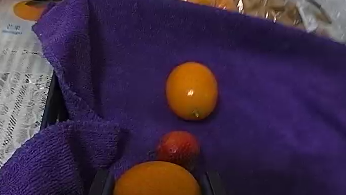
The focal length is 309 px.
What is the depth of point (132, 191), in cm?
10.2
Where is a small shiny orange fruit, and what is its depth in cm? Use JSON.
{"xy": [192, 90], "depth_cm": 17.7}
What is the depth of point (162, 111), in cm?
19.1
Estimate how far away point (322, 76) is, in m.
0.269
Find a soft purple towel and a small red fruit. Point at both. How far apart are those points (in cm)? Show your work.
Soft purple towel: pixel (272, 75), depth ≈ 25.3 cm
Small red fruit: pixel (178, 146), depth ≈ 15.0 cm
Offset across the image ≈ 10.0 cm
Depth offset = 25.3 − 15.0 = 10.3 cm
Straight-line distance = √(offset across the image² + depth offset²) = √(10.0² + 10.3²) = 14.4 cm
